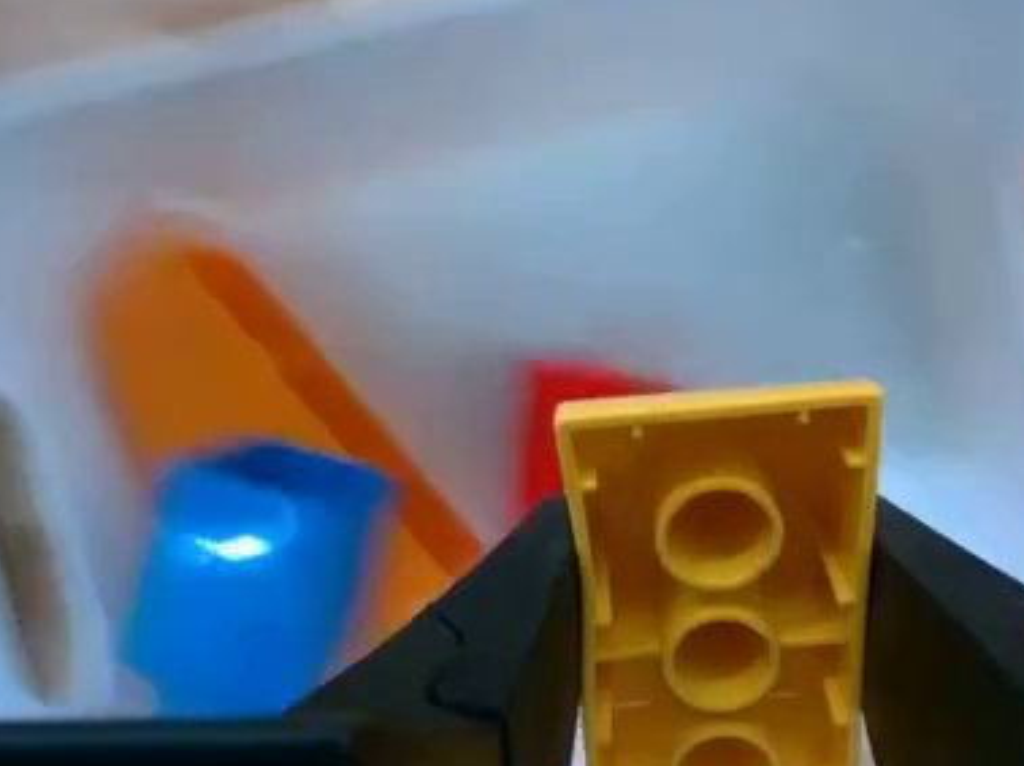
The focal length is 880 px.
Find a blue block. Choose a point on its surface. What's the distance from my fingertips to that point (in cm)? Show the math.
Where the fingertips would meet: at (717, 533), depth ≈ 11.0 cm
Blue block: at (250, 572), depth ≈ 15.5 cm
Forward = object depth − fingertip depth = 15.5 − 11.0 = 4.5 cm
Right of the fingertips ≈ -7.8 cm
Down from the fingertips ≈ 1.5 cm
Straight-line distance = √(forward² + right² + down²) = √(4.5² + (-7.8)² + 1.5²) = 9.1 cm
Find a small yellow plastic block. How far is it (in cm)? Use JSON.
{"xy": [716, 613], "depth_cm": 9.1}
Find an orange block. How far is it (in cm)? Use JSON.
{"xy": [207, 358], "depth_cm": 17.9}
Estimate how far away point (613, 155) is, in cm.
21.1
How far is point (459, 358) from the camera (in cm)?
21.5
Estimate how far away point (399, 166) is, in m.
0.212
